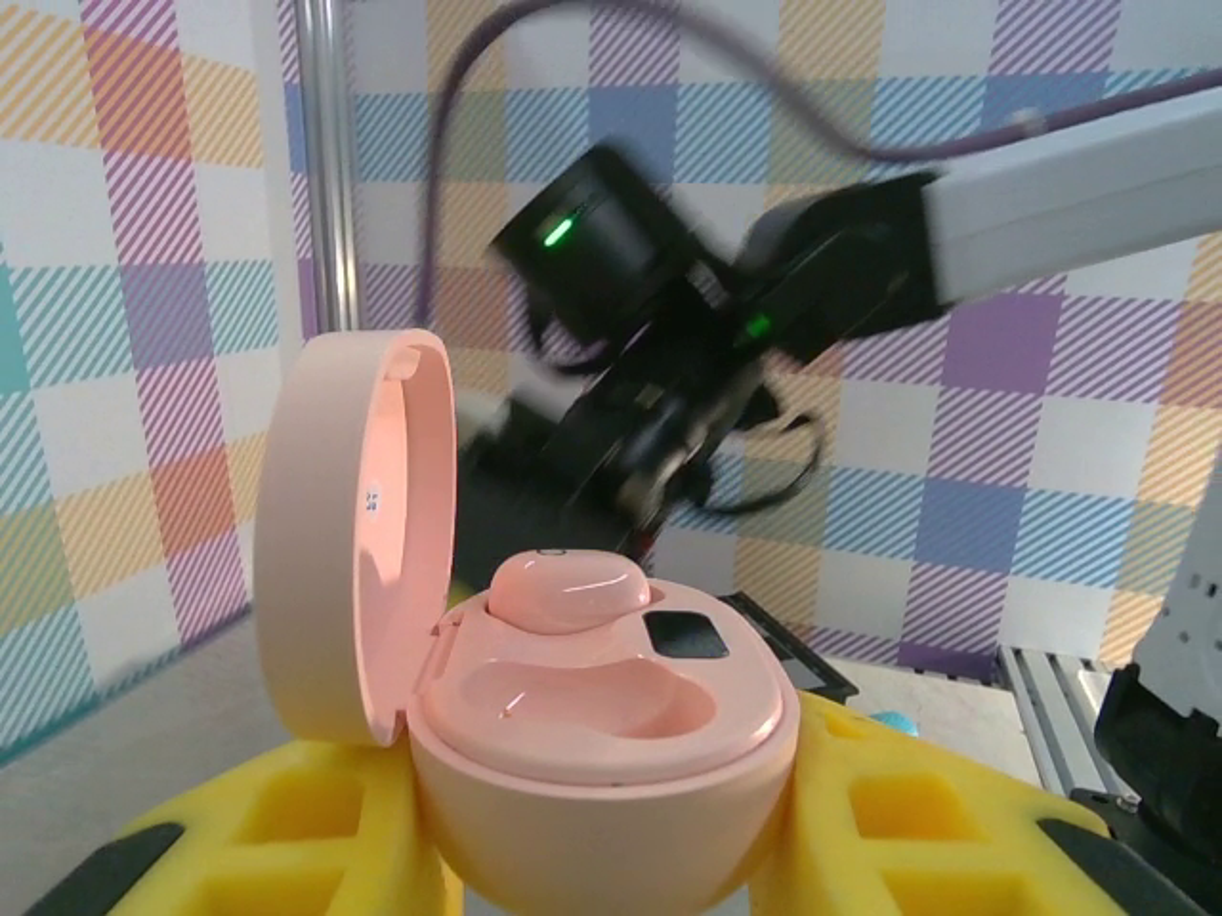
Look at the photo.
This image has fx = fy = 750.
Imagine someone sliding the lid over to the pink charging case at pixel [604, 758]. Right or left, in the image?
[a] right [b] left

[a]

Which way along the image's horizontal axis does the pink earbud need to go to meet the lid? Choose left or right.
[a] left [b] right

[a]

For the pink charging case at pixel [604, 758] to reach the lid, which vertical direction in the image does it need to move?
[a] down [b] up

[b]

